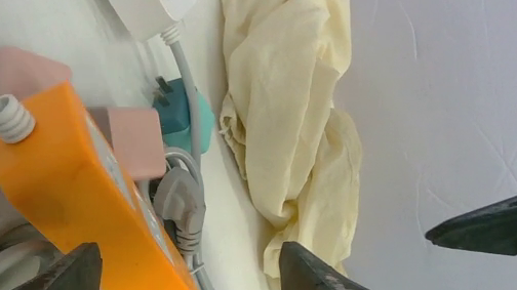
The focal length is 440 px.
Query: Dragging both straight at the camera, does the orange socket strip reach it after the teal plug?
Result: No
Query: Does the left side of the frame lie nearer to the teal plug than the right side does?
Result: Yes
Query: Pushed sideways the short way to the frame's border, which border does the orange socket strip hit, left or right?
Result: Left
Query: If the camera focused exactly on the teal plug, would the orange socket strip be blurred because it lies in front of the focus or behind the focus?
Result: In front of the focus
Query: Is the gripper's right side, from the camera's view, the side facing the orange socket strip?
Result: No
